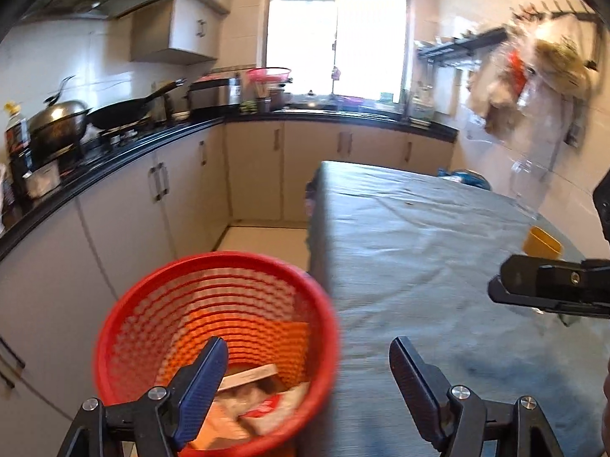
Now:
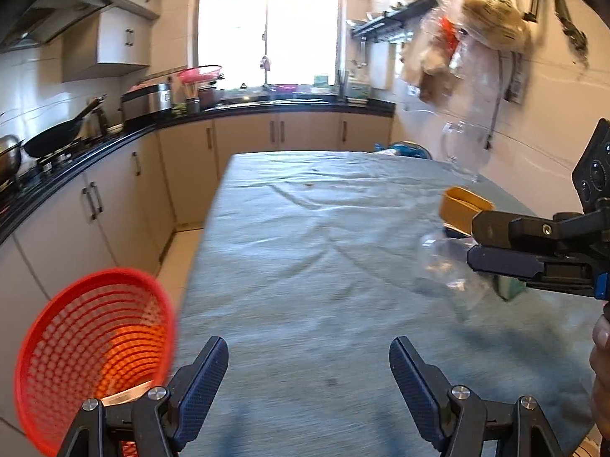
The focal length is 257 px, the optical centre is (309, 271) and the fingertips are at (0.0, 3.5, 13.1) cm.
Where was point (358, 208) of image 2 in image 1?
[454, 232]
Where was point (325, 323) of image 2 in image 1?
[457, 326]
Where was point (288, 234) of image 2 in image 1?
[408, 247]
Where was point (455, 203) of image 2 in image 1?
[538, 241]
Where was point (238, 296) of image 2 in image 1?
[386, 297]
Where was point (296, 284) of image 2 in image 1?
[428, 291]
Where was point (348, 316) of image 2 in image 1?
[471, 322]
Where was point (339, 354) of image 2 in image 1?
[471, 350]
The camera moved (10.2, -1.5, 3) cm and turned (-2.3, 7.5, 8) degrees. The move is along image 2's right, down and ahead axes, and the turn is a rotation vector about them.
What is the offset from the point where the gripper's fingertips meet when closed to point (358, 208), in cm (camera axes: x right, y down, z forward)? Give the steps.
Match in image 1: (454, 232)
Lens distortion: too large to triangulate
Estimated depth ≈ 35.2 cm
Right of the camera ≈ 6.9 cm
Down from the camera ≈ -9.0 cm
Offset = (right, down, depth) - fingertips = (6.9, -9.0, 35.2) - (0.0, 3.5, 13.1) = (6.9, -12.5, 22.1) cm
If I closed now, would that point be between the fingertips? no
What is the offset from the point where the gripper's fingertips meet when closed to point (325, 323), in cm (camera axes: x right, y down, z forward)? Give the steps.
Match in image 1: (457, 326)
Lens distortion: too large to triangulate
Estimated depth ≈ 19.3 cm
Right of the camera = (x - centre x) × depth / focal length = (325 - 309) × 19.3 / 257 = 1.2 cm
Down from the camera = (y - centre y) × depth / focal length = (323 - 271) × 19.3 / 257 = 3.9 cm
Offset = (right, down, depth) - fingertips = (1.2, 3.9, 19.3) - (0.0, 3.5, 13.1) = (1.2, 0.4, 6.2) cm
If I closed now, would that point be between the fingertips? no
